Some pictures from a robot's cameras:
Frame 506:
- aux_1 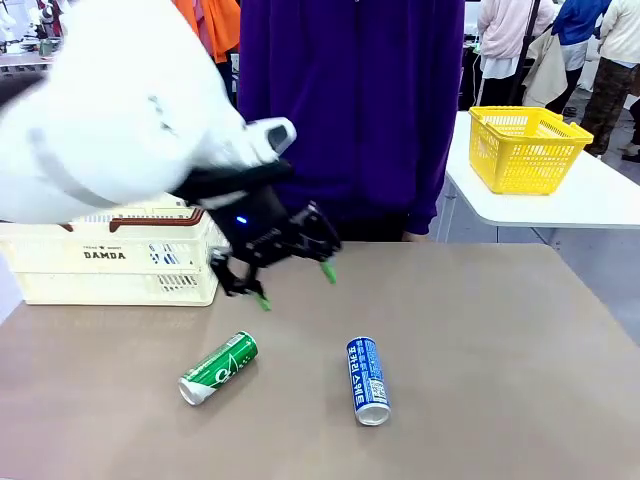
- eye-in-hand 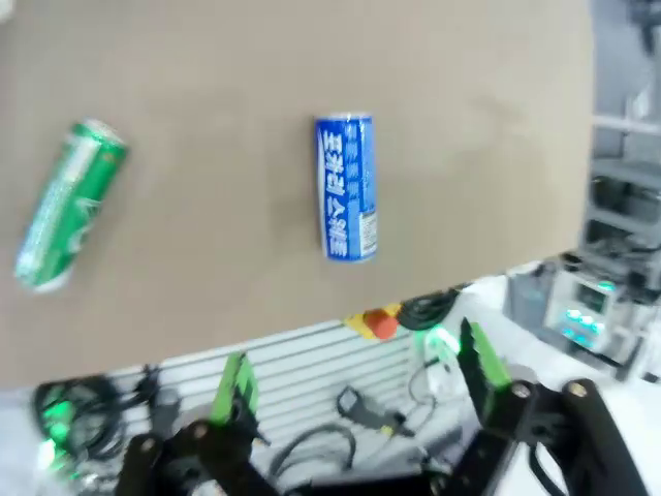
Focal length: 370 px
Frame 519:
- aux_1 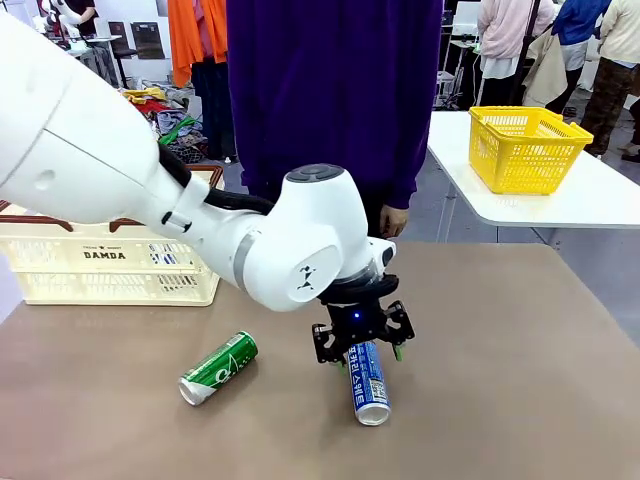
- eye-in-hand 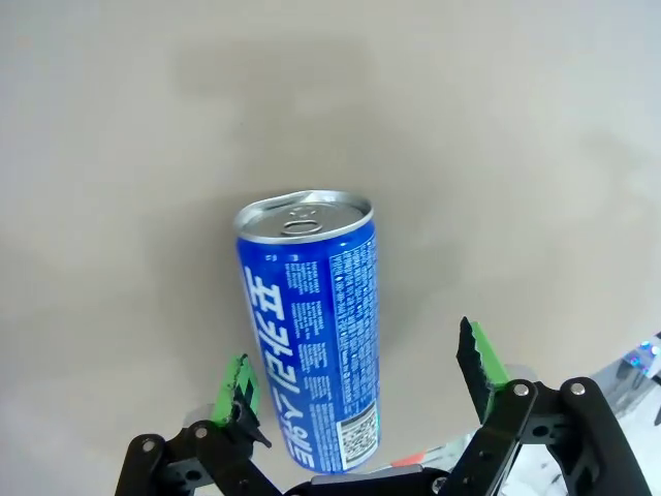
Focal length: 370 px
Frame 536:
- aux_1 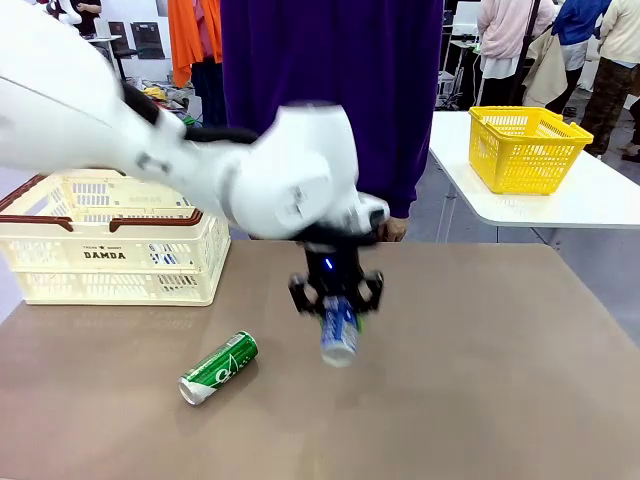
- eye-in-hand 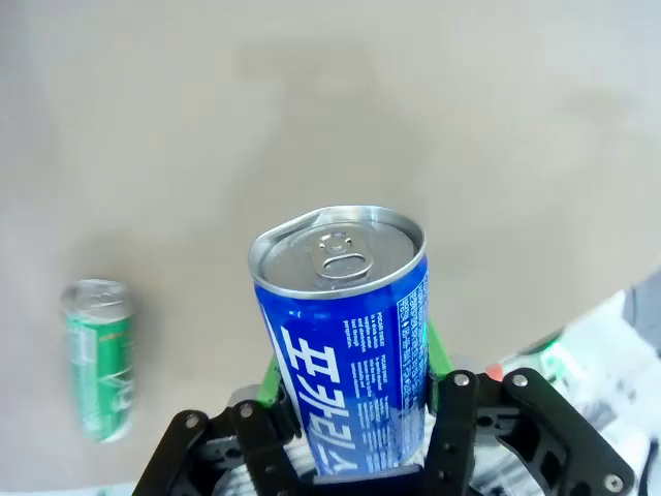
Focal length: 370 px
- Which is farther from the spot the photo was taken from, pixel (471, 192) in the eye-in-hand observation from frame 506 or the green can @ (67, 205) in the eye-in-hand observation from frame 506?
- pixel (471, 192) in the eye-in-hand observation from frame 506
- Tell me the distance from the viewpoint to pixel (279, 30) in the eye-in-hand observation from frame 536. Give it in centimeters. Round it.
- 20 centimetres
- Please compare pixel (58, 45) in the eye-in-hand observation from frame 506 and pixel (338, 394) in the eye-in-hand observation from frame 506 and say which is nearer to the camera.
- pixel (58, 45) in the eye-in-hand observation from frame 506
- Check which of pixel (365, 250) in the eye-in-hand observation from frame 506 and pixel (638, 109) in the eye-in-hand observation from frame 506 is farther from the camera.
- pixel (638, 109) in the eye-in-hand observation from frame 506
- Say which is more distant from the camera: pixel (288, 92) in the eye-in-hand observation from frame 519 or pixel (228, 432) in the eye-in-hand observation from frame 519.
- pixel (288, 92) in the eye-in-hand observation from frame 519
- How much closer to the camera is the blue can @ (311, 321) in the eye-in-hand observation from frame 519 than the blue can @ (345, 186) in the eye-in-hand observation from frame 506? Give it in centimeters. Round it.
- 19 centimetres
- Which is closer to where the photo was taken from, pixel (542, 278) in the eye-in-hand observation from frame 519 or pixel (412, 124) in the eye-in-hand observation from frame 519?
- pixel (412, 124) in the eye-in-hand observation from frame 519
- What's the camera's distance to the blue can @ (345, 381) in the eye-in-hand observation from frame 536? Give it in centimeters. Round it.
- 10 centimetres
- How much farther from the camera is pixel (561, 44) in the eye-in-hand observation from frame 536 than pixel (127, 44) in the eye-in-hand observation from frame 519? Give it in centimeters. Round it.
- 12 centimetres
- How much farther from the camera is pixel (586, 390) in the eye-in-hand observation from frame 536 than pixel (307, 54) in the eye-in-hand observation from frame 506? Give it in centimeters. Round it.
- 15 centimetres
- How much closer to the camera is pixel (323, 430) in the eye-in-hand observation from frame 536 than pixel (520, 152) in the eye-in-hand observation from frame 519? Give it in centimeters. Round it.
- 7 centimetres
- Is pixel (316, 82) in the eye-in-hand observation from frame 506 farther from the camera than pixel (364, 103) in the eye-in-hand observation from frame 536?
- yes
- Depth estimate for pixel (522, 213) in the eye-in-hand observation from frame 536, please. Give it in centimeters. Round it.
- 29 centimetres
